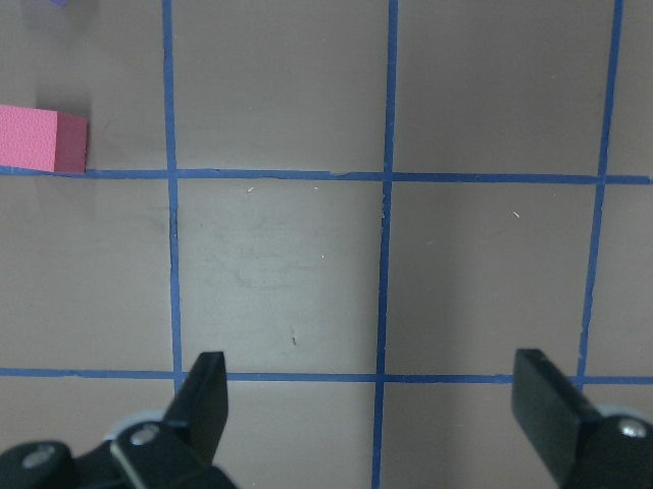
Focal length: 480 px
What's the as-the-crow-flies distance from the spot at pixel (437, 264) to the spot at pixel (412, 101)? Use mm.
My estimate is 184 mm.
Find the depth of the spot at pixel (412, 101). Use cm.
52.0 cm from the camera.
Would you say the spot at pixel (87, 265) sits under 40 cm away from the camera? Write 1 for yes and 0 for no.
0
